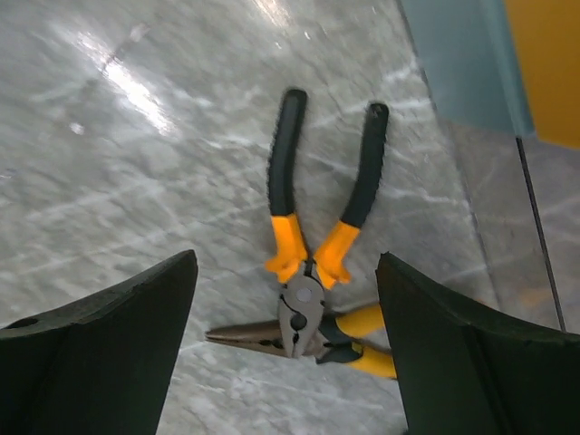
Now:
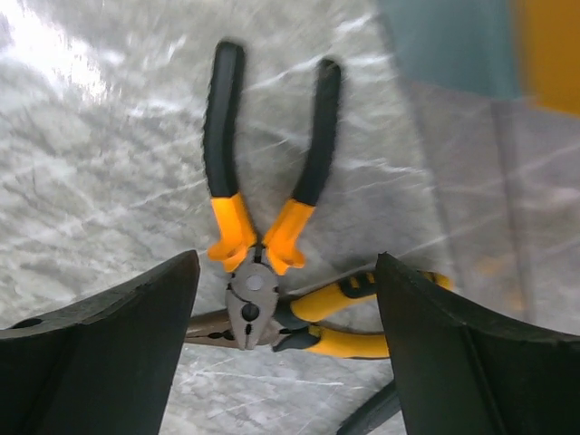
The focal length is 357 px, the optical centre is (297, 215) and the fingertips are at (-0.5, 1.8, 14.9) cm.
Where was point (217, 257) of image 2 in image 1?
[273, 269]
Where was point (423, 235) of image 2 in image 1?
[464, 262]
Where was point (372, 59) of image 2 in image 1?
[414, 103]
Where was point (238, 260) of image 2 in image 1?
[291, 272]
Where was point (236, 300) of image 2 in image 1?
[286, 309]
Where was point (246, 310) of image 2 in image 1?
[295, 319]
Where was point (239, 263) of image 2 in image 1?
[291, 275]
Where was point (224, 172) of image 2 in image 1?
[283, 194]
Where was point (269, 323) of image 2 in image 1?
[315, 335]
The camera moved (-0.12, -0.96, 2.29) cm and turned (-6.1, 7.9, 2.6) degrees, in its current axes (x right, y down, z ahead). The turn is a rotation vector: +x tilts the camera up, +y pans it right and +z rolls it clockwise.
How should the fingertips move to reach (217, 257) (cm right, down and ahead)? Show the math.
In image 1: (273, 269)
Lens distortion: small
Without the rotation = (273, 269) rotated by (6.1, -7.9, -2.6) degrees = (225, 233)
Parallax in y = 233 - 257 = -24 px
Pixels from centre = 233 - 215 = 18 px
Depth = (focal length * move down - pixels from centre * move ahead) / parallax = (357 * (-0.96) - 18 * 2.29) / (-24) = (-342.72 - 41.22) / (-24) = -383.94 / (-24) = 16.0 cm
Right of the camera = (x - centre x) * depth / focal length = (217 - 297) * 16.0 / 357 = -3.6 cm
Down from the camera = (y - centre y) * depth / focal length = (257 - 215) * 16.0 / 357 = 1.9 cm
From the fingertips = (right, down, depth) - fingertips = (-3.6, 1.9, 16.0) - (-0.5, 1.8, 14.9) = (-3.1, 0.1, 1.1) cm
Would closing now pinch that exact spot? maybe
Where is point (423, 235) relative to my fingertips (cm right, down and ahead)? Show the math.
In image 1: (464, 262)
Lens distortion: small
Without the rotation = (464, 262) rotated by (6.1, -7.9, -2.6) degrees = (407, 216)
Parallax in y = 216 - 235 = -19 px
Pixels from centre = 216 - 215 = 1 px
Depth = (focal length * move down - pixels from centre * move ahead) / parallax = (357 * (-0.96) - 1 * 2.29) / (-19) = (-342.72 - 2.29) / (-19) = -345.01 / (-19) = 18.2 cm
Right of the camera = (x - centre x) * depth / focal length = (423 - 297) * 18.2 / 357 = 6.4 cm
Down from the camera = (y - centre y) * depth / focal length = (235 - 215) * 18.2 / 357 = 1.0 cm
From the fingertips = (right, down, depth) - fingertips = (6.4, 1.0, 18.2) - (-0.5, 1.8, 14.9) = (6.9, -0.8, 3.3) cm
Would closing now pinch that exact spot? no
